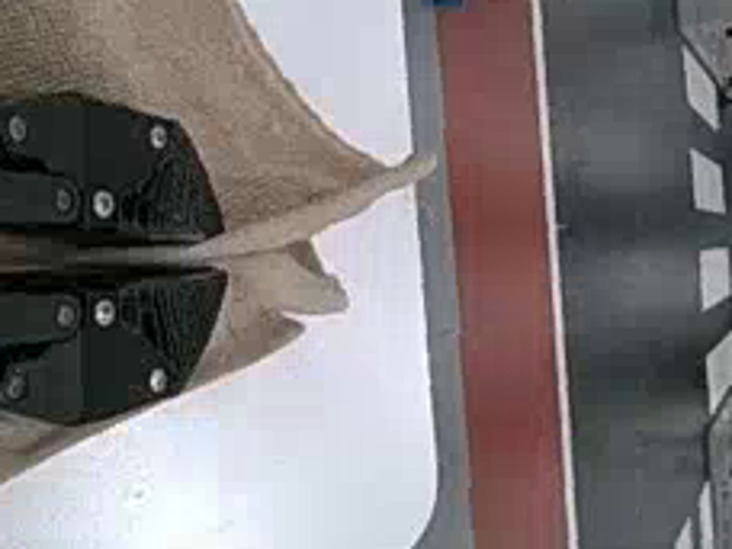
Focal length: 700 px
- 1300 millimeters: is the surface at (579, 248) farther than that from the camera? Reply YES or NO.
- YES
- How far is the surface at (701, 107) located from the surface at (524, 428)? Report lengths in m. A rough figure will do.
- Best guess: 5.51 meters.
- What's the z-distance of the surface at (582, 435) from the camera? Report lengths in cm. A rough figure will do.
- It's 317 centimeters away.
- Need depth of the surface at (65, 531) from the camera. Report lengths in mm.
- About 264 millimeters from the camera.
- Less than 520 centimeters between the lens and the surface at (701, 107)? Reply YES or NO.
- NO
